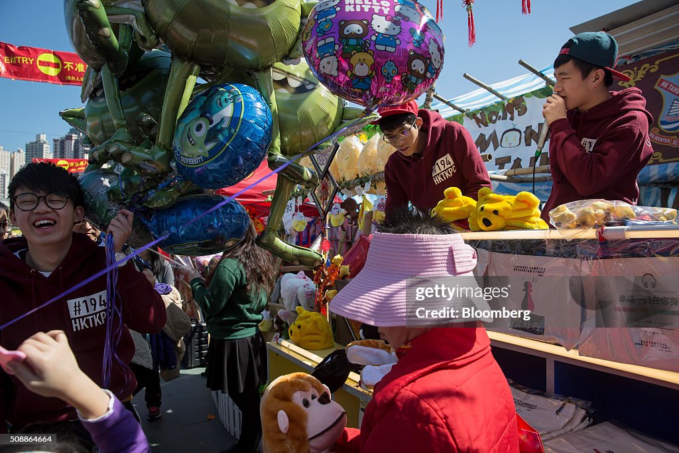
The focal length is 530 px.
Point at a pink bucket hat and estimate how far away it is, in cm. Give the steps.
Position in the image: (396, 272)
Opposite edges: (333, 312), (461, 239)
Span in the image = √((461 - 333)² + (312 - 239)²) = 147 px
Real span ≈ 32.0 cm
Distance = focal length × real span / span in the image = 530 × 32.0 / 147 = 115.4 cm
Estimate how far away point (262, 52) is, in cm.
186.3
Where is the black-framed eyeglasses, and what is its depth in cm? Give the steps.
Position in the image: (35, 200)
Opposite edges: (14, 201), (67, 199)
Span in the image = √((67 - 14)² + (201 - 199)²) = 53 px
Real span ≈ 15.3 cm
Distance = focal length × real span / span in the image = 530 × 15.3 / 53 = 153.0 cm
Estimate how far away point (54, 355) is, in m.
0.983
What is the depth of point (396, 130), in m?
2.128
